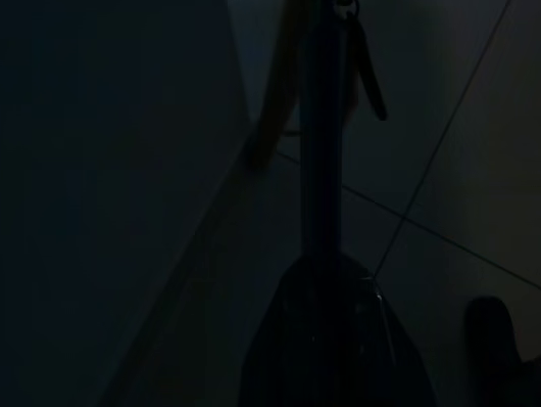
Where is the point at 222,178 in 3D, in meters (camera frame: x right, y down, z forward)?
(-0.072, -0.036, 0.612)

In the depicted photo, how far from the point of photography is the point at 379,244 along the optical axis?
64.2 cm

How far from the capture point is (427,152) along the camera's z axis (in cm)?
67.1

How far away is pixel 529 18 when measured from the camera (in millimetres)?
740

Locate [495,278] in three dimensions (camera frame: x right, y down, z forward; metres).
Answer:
(0.358, 0.119, 0.623)

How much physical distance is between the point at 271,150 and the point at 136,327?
31.9 cm

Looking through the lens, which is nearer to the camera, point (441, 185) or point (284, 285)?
point (284, 285)

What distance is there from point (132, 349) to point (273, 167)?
34.3cm

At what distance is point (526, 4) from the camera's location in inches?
29.37

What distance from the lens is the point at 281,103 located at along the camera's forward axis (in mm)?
523

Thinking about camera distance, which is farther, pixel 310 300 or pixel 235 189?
pixel 235 189

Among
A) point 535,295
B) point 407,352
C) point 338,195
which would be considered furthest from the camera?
point 535,295

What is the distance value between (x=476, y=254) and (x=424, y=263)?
0.284 feet

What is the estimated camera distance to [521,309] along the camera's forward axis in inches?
24.09

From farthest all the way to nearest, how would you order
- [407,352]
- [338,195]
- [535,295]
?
[535,295]
[338,195]
[407,352]

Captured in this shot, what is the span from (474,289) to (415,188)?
185 millimetres

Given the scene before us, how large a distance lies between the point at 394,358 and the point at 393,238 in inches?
23.67

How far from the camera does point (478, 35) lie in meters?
0.73

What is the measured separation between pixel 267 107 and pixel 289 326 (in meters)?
0.49

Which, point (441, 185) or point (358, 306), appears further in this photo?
point (441, 185)

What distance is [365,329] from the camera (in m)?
0.07

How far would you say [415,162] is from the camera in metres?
0.67

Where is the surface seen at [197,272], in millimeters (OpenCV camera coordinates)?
(-113, 107, 637)
